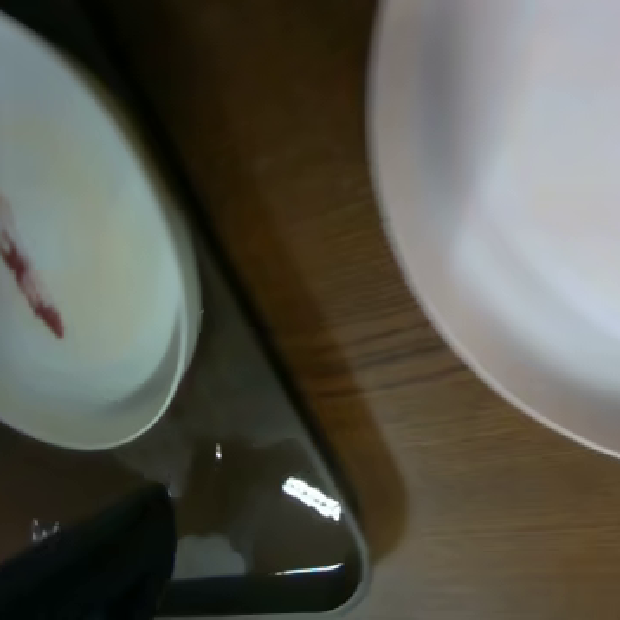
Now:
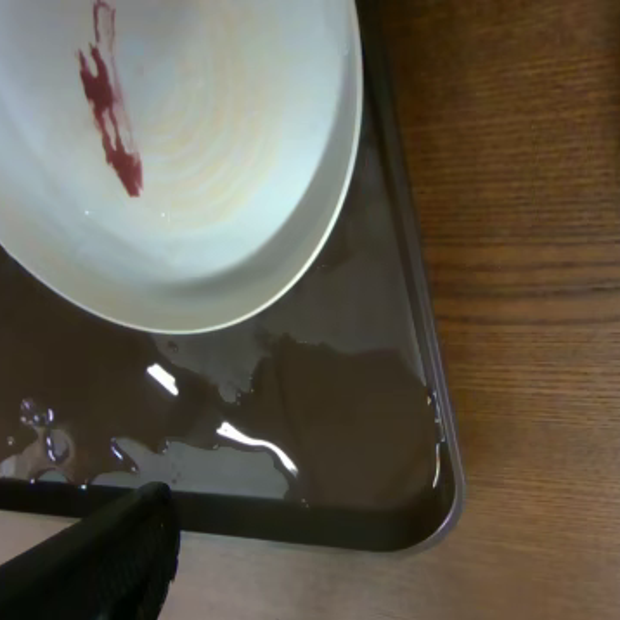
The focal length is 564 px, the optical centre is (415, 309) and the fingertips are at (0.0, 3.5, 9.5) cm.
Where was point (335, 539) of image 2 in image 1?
[292, 604]
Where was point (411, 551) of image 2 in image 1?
[347, 608]
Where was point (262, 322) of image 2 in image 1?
[183, 425]
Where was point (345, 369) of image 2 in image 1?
[253, 452]
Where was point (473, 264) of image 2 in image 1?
[321, 345]
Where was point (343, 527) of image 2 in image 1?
[296, 593]
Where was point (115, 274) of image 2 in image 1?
[62, 404]
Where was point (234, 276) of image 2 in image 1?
[146, 391]
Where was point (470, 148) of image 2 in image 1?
[286, 252]
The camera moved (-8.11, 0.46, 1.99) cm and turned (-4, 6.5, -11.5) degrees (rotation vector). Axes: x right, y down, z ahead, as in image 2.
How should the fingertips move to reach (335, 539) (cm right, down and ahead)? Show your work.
Match in image 1: (292, 604)
Lens distortion: small
With the camera's turn undone = (292, 604) rotated by (4, -6.5, 11.5) degrees = (175, 529)
Parallax in x = 175 - 335 = -160 px
Pixels from centre = 175 - 415 = -240 px
Depth = (focal length * move right - pixels from centre * move ahead) / parallax = (564 * (-8.11) - (-240) * 1.99) / (-160) = (-4574.04 - (-477.6)) / (-160) = -4096.44 / (-160) = 25.6 cm
Right of the camera = (x - centre x) * depth / focal length = (335 - 415) * 25.6 / 564 = -3.6 cm
Down from the camera = (y - centre y) * depth / focal length = (539 - 309) * 25.6 / 564 = 10.4 cm
From the fingertips = (right, down, depth) - fingertips = (-3.6, 10.4, 25.6) - (0.0, 3.5, 9.5) = (-3.6, 6.9, 16.1) cm
Between the fingers? no
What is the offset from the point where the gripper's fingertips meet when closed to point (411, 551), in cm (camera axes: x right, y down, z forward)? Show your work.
Match in image 1: (347, 608)
Lens distortion: small
With the camera's turn undone = (347, 608) rotated by (4, -6.5, 11.5) degrees = (230, 541)
Parallax in x = 230 - 411 = -181 px
Pixels from centre = 230 - 415 = -185 px
Depth = (focal length * move right - pixels from centre * move ahead) / parallax = (564 * (-8.11) - (-185) * 1.99) / (-181) = (-4574.04 - (-368.15)) / (-181) = -4205.89 / (-181) = 23.2 cm
Right of the camera = (x - centre x) * depth / focal length = (411 - 415) * 23.2 / 564 = -0.2 cm
Down from the camera = (y - centre y) * depth / focal length = (551 - 309) * 23.2 / 564 = 10.0 cm
From the fingertips = (right, down, depth) - fingertips = (-0.2, 10.0, 23.2) - (0.0, 3.5, 9.5) = (-0.2, 6.5, 13.7) cm
Between the fingers? no
